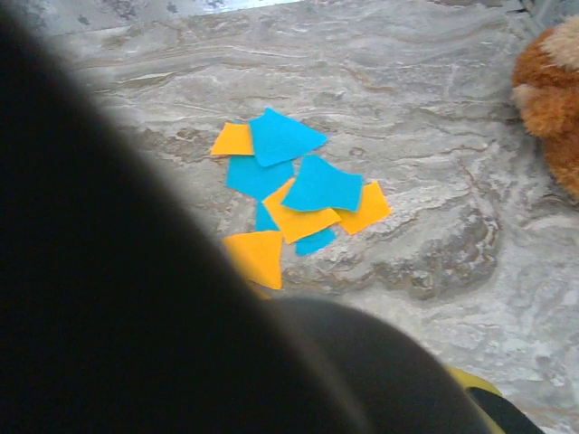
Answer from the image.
### Give me the range from the camera to the table at (x=434, y=118). A rough figure will do.
360 mm

### What is the distance between the camera and the spot at (x=250, y=196)? A rough figure will do.
328 mm

### Work out how far the spot at (x=475, y=58) is from the camera's viewpoint. A rough figure will do.
399 mm

### nearer the camera? the spot at (x=216, y=161) or the spot at (x=205, y=26)
the spot at (x=216, y=161)

### i need the depth for the spot at (x=261, y=76)
A rough figure will do.
406 mm

### Estimate the true distance between the spot at (x=433, y=71) and the table at (x=434, y=118). A rough figure will do.
71 mm

### Guess how far the spot at (x=439, y=14) is from the lens. A rough figure will do.
442 mm

